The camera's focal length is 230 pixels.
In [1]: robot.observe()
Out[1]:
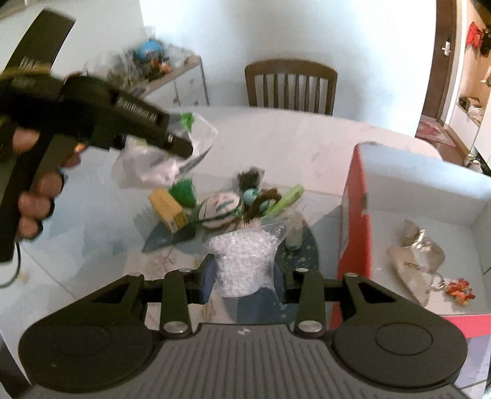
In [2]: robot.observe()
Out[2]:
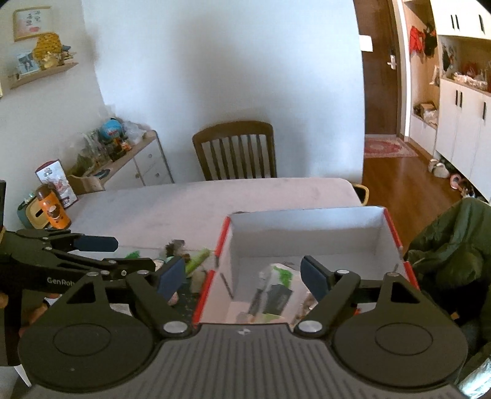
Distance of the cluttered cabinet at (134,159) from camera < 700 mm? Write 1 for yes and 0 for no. 0
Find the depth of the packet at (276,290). 289 mm
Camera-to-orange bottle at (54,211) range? 633 mm
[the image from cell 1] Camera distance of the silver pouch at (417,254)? 216 mm
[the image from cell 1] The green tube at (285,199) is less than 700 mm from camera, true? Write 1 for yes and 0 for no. 1
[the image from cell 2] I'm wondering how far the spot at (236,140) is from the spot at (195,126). 281 mm
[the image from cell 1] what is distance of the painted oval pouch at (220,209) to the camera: 291 mm
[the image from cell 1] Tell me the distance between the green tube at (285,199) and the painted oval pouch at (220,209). 101 mm
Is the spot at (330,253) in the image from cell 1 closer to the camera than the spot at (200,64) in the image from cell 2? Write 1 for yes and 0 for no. 1
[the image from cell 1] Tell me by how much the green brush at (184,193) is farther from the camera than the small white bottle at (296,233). 87 mm
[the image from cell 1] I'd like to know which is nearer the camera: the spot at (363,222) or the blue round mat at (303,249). the spot at (363,222)
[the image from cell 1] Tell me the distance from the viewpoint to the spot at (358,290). 73 mm
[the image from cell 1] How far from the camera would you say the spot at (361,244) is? 178 mm
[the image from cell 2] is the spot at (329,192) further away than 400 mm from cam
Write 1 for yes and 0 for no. 1
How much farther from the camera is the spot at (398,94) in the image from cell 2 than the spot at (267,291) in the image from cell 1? 1950 mm
